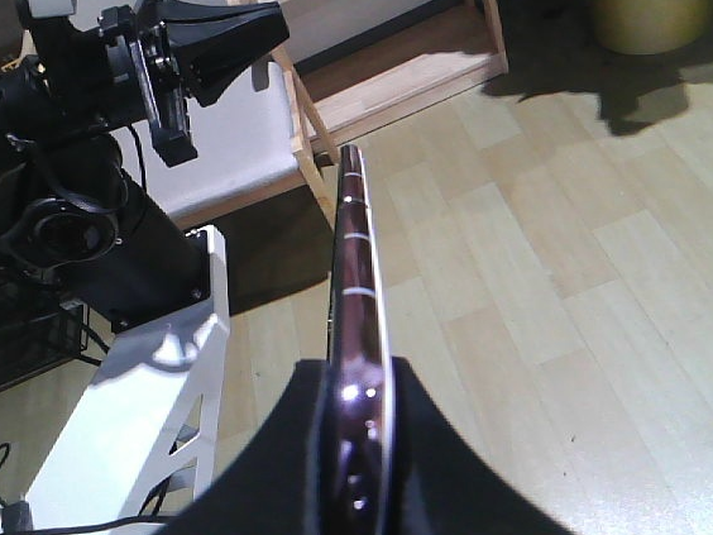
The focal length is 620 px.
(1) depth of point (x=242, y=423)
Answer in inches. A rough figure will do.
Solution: 54 in.
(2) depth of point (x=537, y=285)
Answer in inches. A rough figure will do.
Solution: 53 in.
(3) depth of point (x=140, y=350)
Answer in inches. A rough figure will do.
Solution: 23 in.
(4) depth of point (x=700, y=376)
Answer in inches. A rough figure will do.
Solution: 44 in.
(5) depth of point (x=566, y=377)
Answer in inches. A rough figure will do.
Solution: 47 in.
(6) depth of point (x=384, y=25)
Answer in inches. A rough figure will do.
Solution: 75 in.
